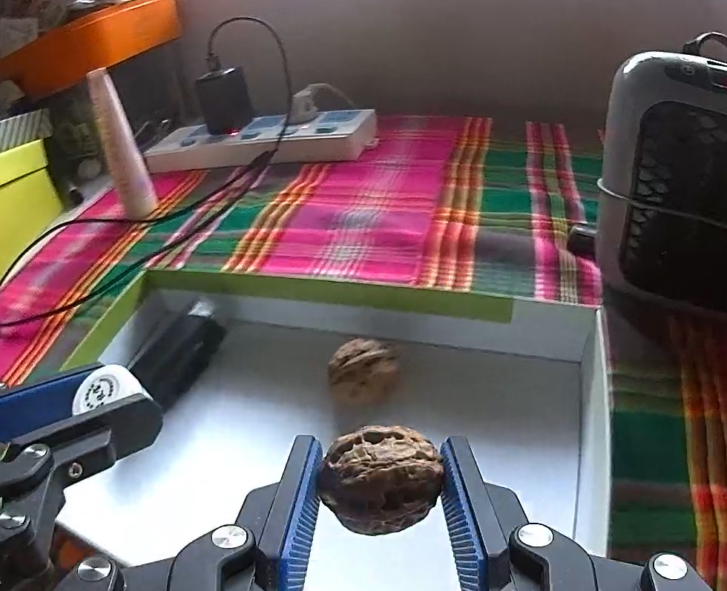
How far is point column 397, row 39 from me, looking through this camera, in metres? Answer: That's 0.482 m.
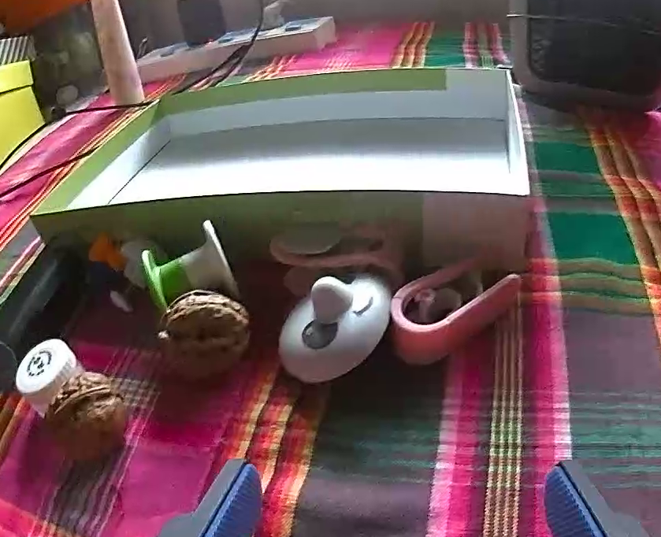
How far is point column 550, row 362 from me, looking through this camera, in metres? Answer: That's 0.142 m.
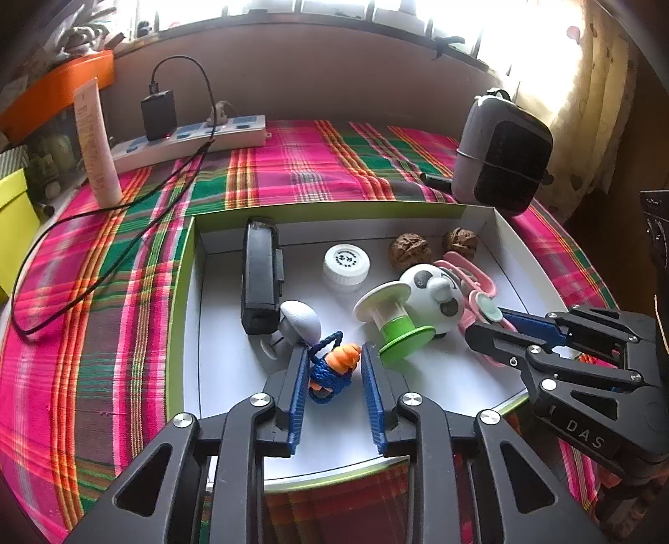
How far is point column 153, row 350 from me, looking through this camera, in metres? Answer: That's 0.117 m.
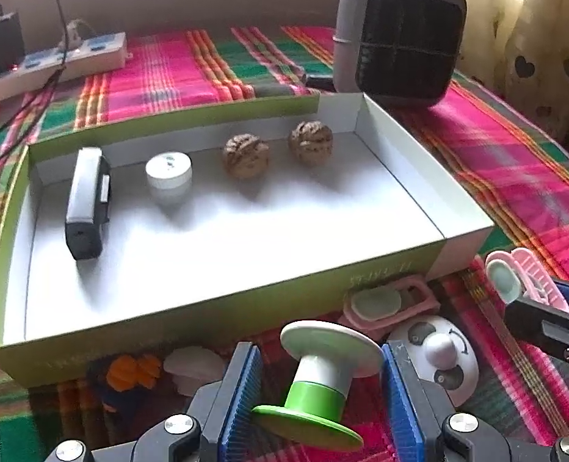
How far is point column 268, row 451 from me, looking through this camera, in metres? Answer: That's 0.125 m.
